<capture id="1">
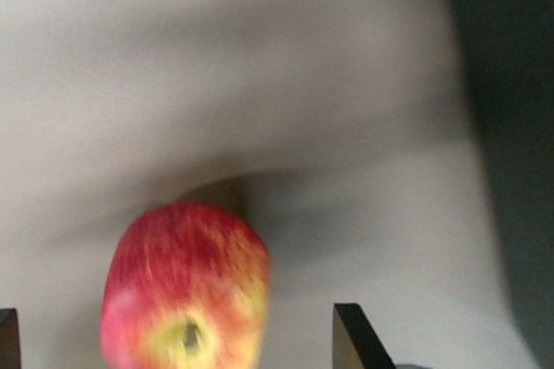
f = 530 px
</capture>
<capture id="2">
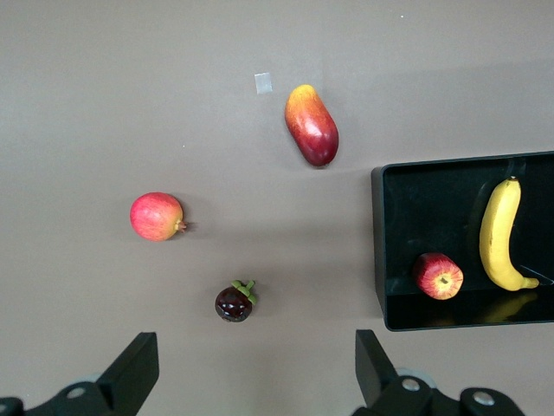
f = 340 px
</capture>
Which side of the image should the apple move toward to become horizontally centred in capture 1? Right
